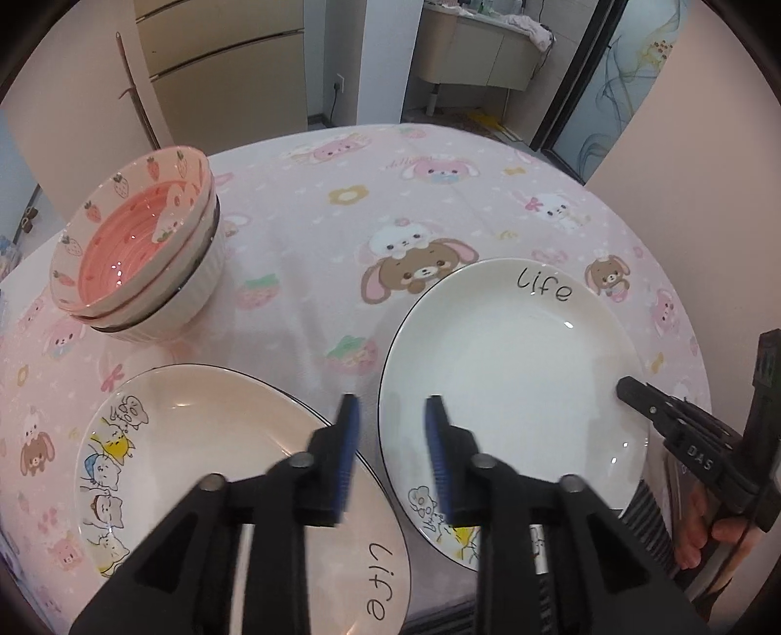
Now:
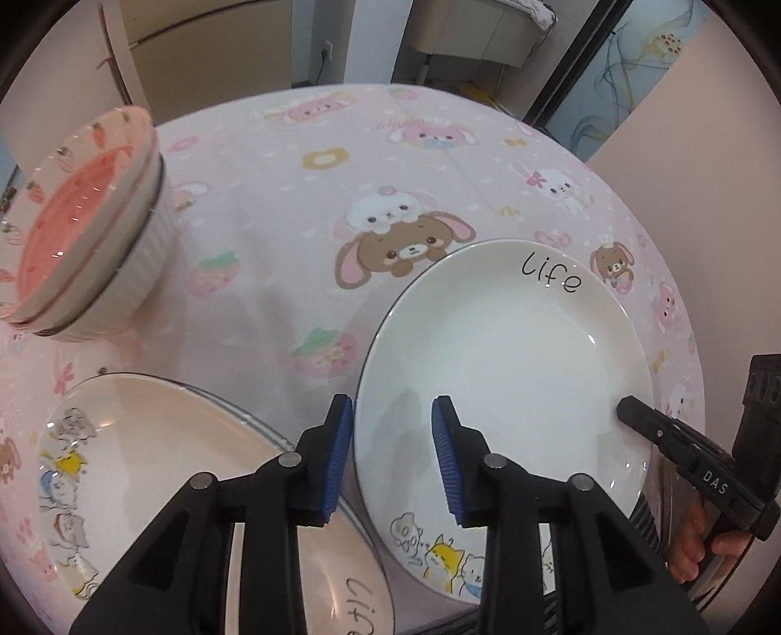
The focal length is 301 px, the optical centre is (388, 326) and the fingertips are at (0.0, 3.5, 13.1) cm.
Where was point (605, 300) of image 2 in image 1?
[596, 306]
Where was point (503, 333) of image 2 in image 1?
[503, 337]
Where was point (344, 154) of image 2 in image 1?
[364, 190]
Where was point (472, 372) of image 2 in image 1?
[476, 369]
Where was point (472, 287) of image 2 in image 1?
[474, 299]
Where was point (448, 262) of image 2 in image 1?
[453, 278]
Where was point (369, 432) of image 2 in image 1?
[389, 420]
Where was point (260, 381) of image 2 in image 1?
[300, 378]
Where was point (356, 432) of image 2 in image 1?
[380, 420]
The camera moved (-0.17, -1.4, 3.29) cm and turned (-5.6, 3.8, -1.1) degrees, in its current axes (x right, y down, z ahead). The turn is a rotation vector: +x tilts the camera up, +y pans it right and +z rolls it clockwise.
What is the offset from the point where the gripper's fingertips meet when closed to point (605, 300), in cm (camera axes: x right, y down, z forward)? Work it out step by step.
In image 1: (596, 306)
Lens distortion: too large to triangulate
Depth ~ 16.4 cm
Right of the camera ~ 14.6 cm
Down from the camera ~ -1.7 cm
Offset = (right, down, depth) - fingertips = (14.6, -1.7, 16.4) - (0.0, 3.5, 13.1) = (14.6, -5.2, 3.3) cm
Is that point where the fingertips would close? no
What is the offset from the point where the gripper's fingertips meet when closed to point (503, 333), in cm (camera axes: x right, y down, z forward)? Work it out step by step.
In image 1: (503, 337)
Lens distortion: small
Without the rotation = (503, 337) rotated by (5.6, -3.8, 1.1) degrees = (481, 310)
Disparity in y = 310 - 333 = -23 px
Pixels from centre = 310 - 326 = -16 px
Depth = (focal length * move down - pixels from centre * move ahead) / disparity = (301 * (-1.4) - (-16) * 3.29) / (-23) = (-421.4 - (-52.64)) / (-23) = -368.76 / (-23) = 16.0 cm
Right of the camera ~ 6.4 cm
Down from the camera ~ 0.4 cm
Offset = (right, down, depth) - fingertips = (6.4, 0.4, 16.0) - (0.0, 3.5, 13.1) = (6.4, -3.1, 2.9) cm
Is that point where the fingertips would close? no
